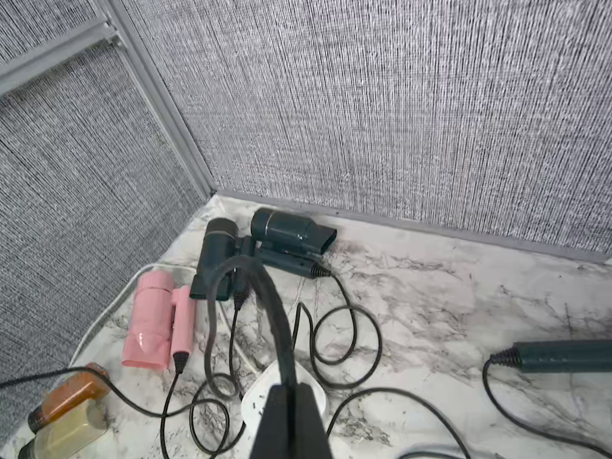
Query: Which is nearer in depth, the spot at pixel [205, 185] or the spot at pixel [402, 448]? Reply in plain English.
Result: The spot at pixel [402, 448] is the nearer one.
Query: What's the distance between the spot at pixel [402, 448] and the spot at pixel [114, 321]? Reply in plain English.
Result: The distance is about 55.8 cm.
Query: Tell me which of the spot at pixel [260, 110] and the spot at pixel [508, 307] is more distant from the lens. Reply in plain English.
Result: The spot at pixel [260, 110] is deeper.
